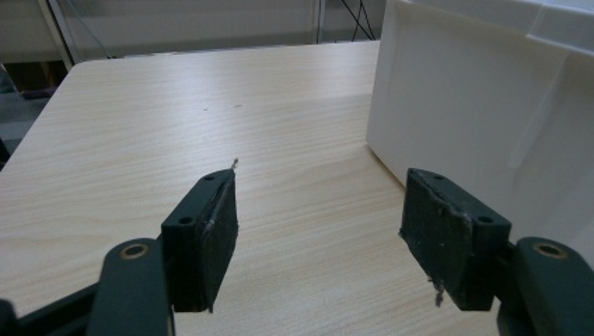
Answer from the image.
<question>How far into the scene is the surface at (502, 94), counting from the camera in inches? A rough figure will do.</question>
<answer>5</answer>
<question>Could you estimate how far the surface at (59, 95) is from the camera in inches? A rough figure will do.</question>
<answer>12</answer>
<question>Of the two, the surface at (157, 51) and the surface at (276, 268), which is closest to the camera?</question>
<answer>surface at (276, 268)</answer>
<question>How far do you reckon the surface at (324, 314) is from the surface at (118, 95) in inches? A rough figure will do.</question>
<answer>12</answer>
<question>Which is the closer of the two, the surface at (324, 314) or the surface at (336, 112)?</question>
<answer>surface at (324, 314)</answer>
